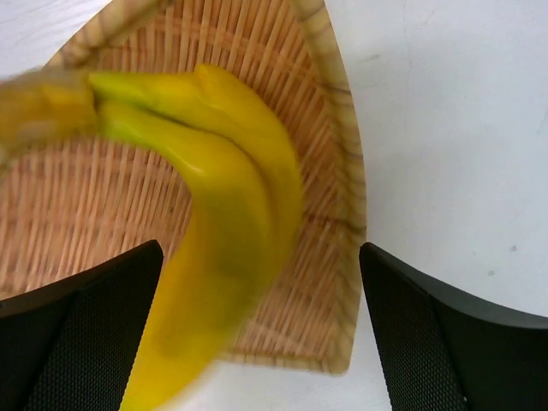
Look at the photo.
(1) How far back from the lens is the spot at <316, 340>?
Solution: 208 millimeters.
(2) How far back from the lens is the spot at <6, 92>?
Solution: 114 millimeters.
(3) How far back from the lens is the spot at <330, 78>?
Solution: 134 millimeters.
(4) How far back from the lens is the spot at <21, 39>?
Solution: 155 millimeters.
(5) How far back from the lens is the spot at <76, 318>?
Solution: 85 millimeters.
